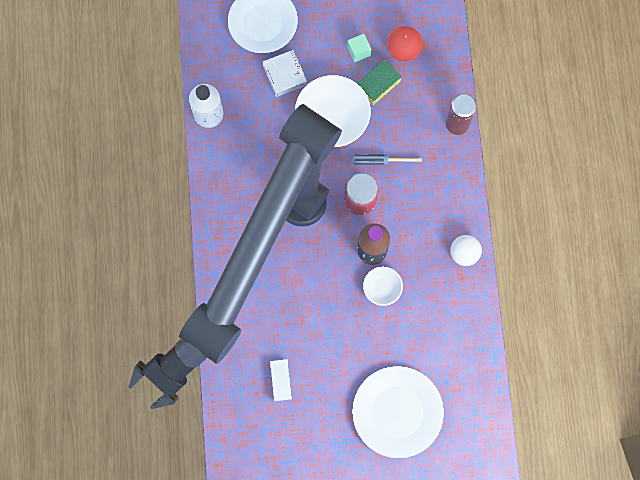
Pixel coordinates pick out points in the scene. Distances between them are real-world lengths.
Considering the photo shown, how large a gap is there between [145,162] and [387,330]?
3.662 feet

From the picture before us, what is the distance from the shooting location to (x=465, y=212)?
8.660 feet

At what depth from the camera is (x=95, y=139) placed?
341.3 centimetres

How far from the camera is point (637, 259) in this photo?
10.950ft

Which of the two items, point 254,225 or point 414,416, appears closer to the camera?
point 254,225

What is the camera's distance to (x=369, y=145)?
267.3 centimetres

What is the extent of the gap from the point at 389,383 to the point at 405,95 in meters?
0.648

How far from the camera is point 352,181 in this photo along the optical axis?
2.548 m

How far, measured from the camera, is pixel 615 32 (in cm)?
348.6

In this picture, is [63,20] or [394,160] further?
[63,20]

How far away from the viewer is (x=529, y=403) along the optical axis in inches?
127.95

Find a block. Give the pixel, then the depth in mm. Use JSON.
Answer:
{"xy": [280, 380], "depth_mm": 2534}

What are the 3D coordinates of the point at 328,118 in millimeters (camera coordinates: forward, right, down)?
(2683, 19, -271)

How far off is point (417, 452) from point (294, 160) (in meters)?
0.699

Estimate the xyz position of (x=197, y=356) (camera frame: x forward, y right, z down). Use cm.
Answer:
(227.3, -23.2, 22.0)

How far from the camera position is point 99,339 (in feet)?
10.786

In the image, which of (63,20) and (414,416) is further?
(63,20)

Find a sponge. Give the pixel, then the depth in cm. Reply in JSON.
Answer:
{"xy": [379, 81], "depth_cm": 267.2}

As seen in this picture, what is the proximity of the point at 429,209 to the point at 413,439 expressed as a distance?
50.2 centimetres
